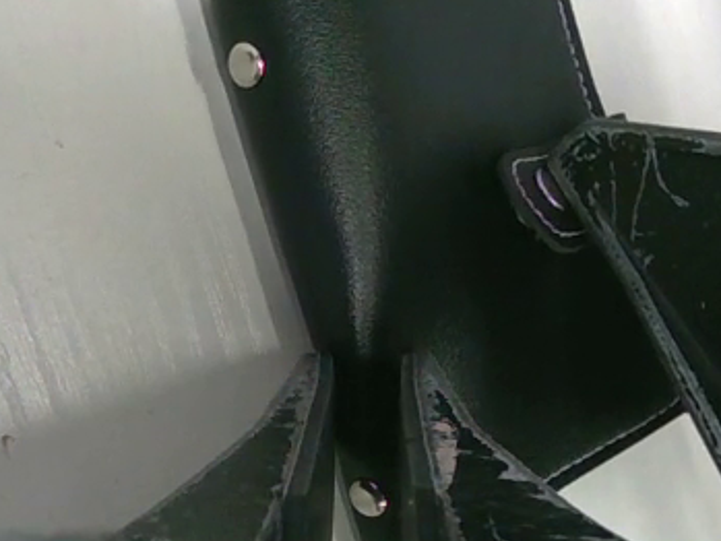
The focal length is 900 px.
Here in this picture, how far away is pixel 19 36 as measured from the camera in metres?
0.129

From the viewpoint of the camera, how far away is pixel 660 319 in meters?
0.145

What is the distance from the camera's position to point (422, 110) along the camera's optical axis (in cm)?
15.6

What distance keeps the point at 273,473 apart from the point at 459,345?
0.232 feet

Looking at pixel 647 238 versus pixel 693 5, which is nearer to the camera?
pixel 647 238

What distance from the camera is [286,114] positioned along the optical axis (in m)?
0.144

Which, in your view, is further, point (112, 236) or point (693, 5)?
point (693, 5)

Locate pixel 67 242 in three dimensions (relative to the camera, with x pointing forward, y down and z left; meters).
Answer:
(0.131, -0.004, 0.043)

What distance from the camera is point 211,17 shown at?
145mm

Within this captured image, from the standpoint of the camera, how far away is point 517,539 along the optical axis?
74 millimetres

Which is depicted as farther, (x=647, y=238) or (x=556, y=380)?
(x=556, y=380)

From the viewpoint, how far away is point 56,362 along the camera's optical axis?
5.06 inches

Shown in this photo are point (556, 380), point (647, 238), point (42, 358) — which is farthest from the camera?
point (556, 380)

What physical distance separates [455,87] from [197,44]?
0.046 metres

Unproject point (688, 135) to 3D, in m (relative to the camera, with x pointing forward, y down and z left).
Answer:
(0.145, -0.022, -0.054)

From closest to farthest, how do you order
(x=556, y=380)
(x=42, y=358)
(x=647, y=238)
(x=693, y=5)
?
1. (x=42, y=358)
2. (x=647, y=238)
3. (x=556, y=380)
4. (x=693, y=5)

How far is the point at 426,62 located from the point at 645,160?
0.041 m

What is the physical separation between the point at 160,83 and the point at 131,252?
0.028 meters

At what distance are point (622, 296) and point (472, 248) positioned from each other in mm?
41

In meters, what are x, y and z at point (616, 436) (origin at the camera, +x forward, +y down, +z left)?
(0.180, 0.034, -0.052)

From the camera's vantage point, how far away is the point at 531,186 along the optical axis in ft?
0.540

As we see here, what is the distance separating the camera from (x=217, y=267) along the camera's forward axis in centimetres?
14.5
